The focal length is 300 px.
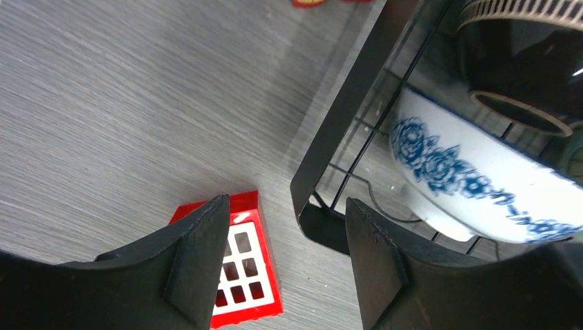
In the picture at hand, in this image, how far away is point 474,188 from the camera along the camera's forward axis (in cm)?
12.8

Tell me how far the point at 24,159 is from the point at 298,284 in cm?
23.2

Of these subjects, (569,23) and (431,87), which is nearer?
(569,23)

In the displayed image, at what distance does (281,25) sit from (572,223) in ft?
0.60

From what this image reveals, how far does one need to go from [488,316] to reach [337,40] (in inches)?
7.50

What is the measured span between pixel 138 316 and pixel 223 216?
2.75 inches

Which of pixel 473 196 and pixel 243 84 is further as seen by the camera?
pixel 243 84

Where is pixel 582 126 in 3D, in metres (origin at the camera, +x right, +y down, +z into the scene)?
(0.136, -0.019, 0.137)

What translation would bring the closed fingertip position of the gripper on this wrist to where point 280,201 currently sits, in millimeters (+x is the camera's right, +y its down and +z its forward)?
(-6, 9, 88)

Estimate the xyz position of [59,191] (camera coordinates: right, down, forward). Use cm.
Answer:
(-17.2, 1.8, 21.9)

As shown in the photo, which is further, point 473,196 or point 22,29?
point 22,29

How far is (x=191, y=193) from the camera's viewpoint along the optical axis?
9.00 inches

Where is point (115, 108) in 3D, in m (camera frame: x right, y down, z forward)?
(-0.121, -0.040, 0.203)

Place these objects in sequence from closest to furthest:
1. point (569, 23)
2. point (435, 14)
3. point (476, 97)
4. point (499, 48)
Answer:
1. point (569, 23)
2. point (499, 48)
3. point (476, 97)
4. point (435, 14)

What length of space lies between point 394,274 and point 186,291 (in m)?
0.06

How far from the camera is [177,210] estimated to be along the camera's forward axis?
0.738 ft

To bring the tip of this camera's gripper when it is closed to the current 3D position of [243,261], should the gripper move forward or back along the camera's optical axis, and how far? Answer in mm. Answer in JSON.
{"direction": "forward", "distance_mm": 65}

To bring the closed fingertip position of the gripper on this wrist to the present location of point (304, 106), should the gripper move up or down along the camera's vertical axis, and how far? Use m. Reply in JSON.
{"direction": "up", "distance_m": 0.062}

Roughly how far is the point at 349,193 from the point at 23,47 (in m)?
0.24

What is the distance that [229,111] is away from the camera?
21.1 cm

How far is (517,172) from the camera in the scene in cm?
11.6

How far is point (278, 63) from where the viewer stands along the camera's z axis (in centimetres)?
20.3

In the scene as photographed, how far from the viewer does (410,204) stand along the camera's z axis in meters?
0.17

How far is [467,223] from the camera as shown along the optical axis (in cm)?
14.1

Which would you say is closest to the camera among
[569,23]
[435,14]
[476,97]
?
[569,23]

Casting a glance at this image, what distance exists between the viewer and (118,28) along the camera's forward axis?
0.615 ft

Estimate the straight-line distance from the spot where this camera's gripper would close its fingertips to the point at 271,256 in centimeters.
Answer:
9.1
